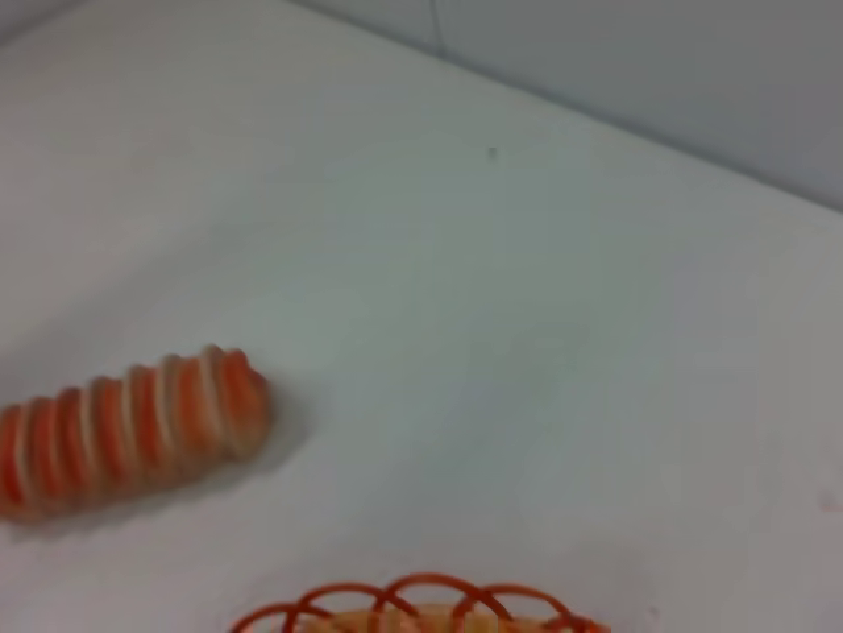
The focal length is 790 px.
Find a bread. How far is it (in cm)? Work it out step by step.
Pixel: (124, 430)
Edge pixels: (115, 378), (146, 495)
Apparent size = sqrt((146 - 115)^2 + (495 - 378)^2) = 121 px
Real size: about 5.7 cm
Distance from the camera = focal length * real size / apparent size = 790 * 5.7 / 121 = 37.2 cm
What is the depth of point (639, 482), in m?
0.34
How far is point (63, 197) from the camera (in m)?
0.57
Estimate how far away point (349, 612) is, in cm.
33.3
